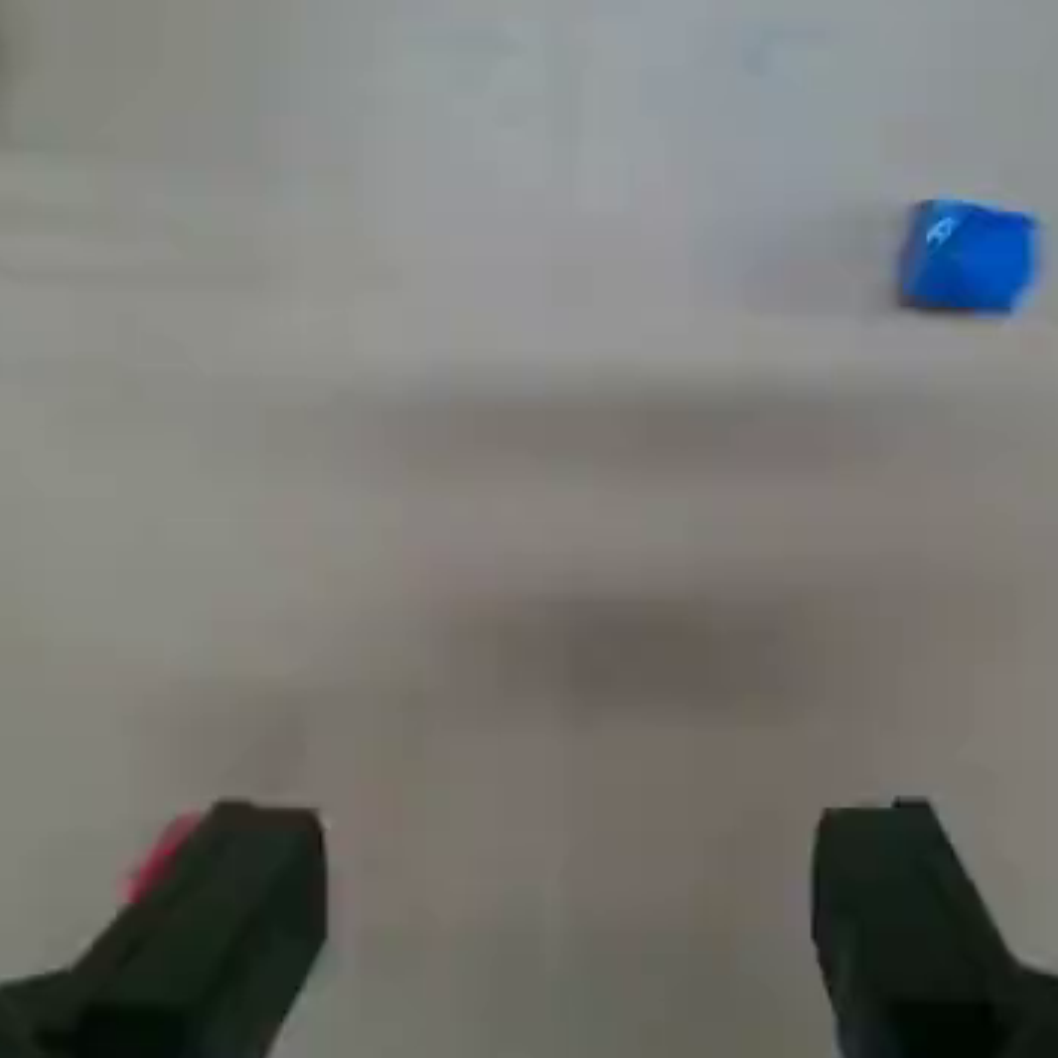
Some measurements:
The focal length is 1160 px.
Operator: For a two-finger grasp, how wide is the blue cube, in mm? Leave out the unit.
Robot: 40
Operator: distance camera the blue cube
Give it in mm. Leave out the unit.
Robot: 349
